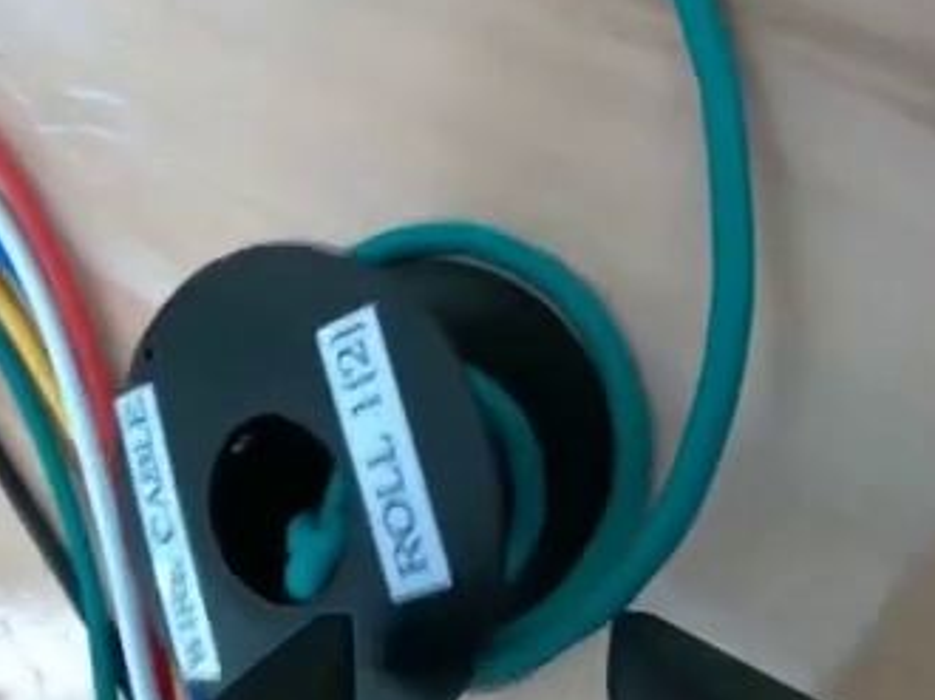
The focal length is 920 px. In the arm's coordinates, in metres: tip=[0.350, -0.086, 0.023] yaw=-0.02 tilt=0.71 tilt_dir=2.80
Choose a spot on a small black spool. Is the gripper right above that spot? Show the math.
Small black spool: at (347, 494)
Going straight down, the gripper lands at: (488, 643)
Error right in the picture ≈ -0.019 m
Error up in the picture ≈ 0.017 m
Picture right, in the arm's axes = (cos(yaw), sin(yaw)) = (cos(-0.02), sin(-0.02)) = (1.000, -0.020)
Picture up, in the arm's axes = (-sin(yaw), cos(yaw)) = (0.020, 1.000)
Move = error right · picture right + error up · picture up = -0.019 · (1.000, -0.020) + 0.017 · (0.020, 1.000) = (-0.019, 0.017) m
Target = tip + move = (0.350, -0.086) + (-0.019, 0.017) = (0.331, -0.069) m
Distance to move = √((-0.019)² + 0.017²) = 0.025 m
Lined up (within 0.02 m)? 0.025 ≥ 0.02, so no
